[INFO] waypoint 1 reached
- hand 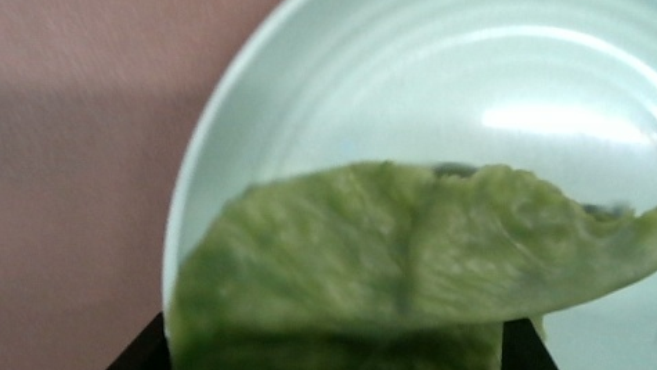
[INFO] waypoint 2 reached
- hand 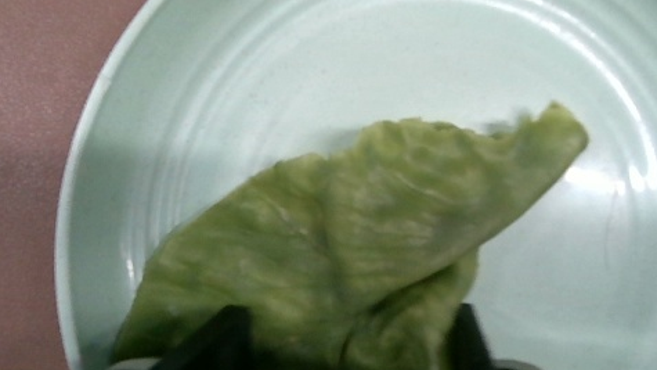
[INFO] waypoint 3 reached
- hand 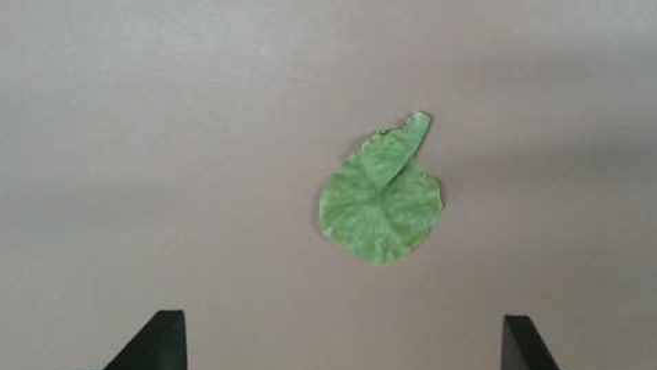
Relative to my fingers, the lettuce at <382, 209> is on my right.
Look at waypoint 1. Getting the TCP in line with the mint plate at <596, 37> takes 3.0in to the right and 3.7in up.
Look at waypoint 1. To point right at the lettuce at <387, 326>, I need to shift 0.5in to the right and 0.4in up.
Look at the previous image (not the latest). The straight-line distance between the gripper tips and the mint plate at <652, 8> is 5.5in.
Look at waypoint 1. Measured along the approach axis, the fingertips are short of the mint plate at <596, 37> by 0.2in.
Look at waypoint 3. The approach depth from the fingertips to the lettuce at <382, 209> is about 12.8in.
